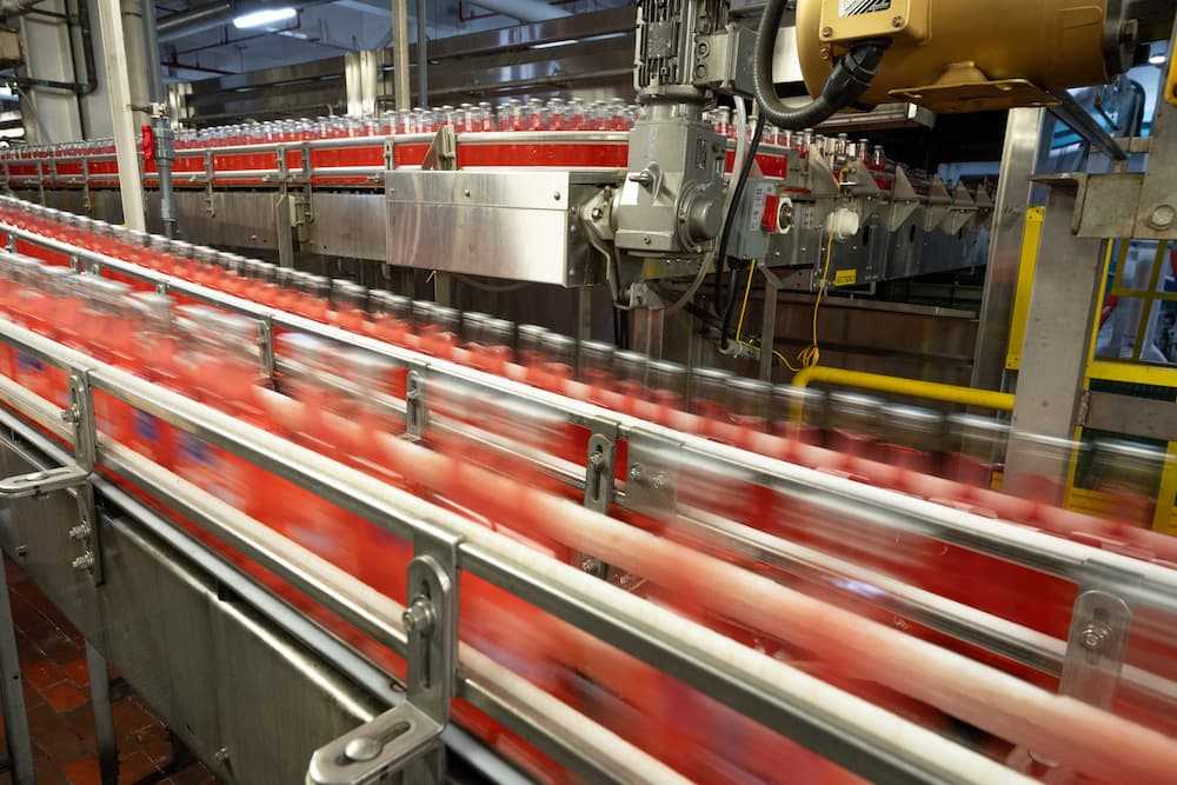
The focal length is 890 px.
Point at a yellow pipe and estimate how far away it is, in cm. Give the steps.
Pixel: (906, 388)
Opposite edges: (793, 377), (1012, 403)
Apparent size = √((1012 - 793)² + (403 - 377)²) = 221 px
Physical size ≈ 53.4 cm
Depth = focal length × physical size / apparent size = 890 × 53.4 / 221 = 215.0 cm
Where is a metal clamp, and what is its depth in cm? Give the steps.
Pixel: (85, 463)
Opposite edges: (78, 371), (97, 585)
Apparent size = √((97 - 78)² + (585 - 371)²) = 215 px
Physical size ≈ 21.9 cm
Depth = focal length × physical size / apparent size = 890 × 21.9 / 215 = 90.7 cm
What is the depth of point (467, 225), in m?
1.650
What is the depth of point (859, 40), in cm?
97.6
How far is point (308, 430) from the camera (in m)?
0.895
